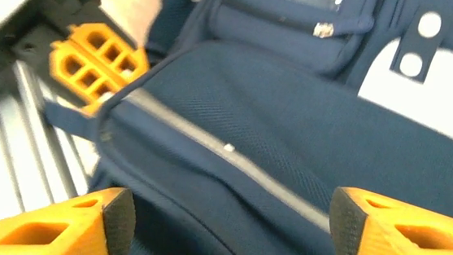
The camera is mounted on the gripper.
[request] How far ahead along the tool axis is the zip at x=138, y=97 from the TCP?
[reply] 9 centimeters
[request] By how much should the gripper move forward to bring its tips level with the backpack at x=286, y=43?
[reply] 16 centimeters
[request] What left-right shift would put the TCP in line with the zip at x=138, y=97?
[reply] 5 centimeters left
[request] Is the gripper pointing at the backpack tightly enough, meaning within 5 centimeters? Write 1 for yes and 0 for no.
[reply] 1
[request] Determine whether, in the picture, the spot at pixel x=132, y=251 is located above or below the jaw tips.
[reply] below
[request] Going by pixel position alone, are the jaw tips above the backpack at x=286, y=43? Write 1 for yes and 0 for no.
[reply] 0
